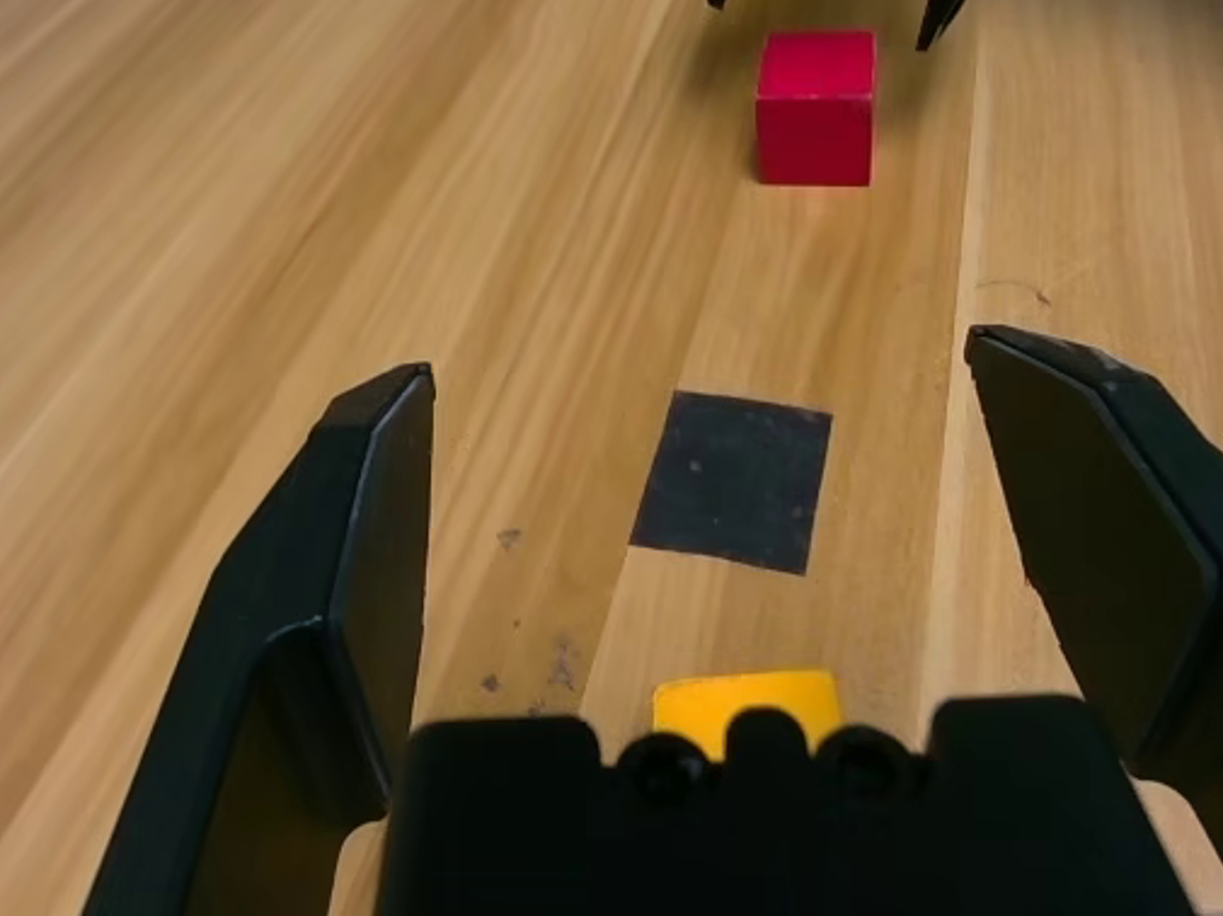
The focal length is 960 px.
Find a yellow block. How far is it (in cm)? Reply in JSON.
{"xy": [696, 708], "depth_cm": 19.7}
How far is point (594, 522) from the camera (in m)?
0.276
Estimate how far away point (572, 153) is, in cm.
39.1
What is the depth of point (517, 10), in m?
0.470
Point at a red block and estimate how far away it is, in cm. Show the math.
Pixel: (814, 73)
Edges: (816, 32), (816, 185)
Span in pixels = 185 - 32 = 153 px
Physical span ~ 5.5 cm
Distance = focal length * physical span / span in pixels = 960 * 5.5 / 153 = 34.5 cm
